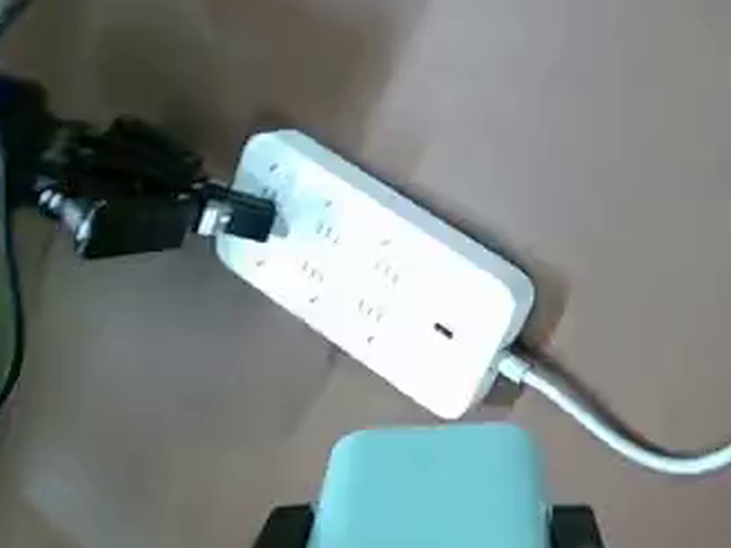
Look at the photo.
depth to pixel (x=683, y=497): 43.2 cm
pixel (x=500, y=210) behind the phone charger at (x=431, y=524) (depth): 31.5 cm
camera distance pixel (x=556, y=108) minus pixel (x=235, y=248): -9.7 cm
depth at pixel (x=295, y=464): 56.9 cm
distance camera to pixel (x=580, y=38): 40.9 cm
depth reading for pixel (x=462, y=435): 15.7 cm
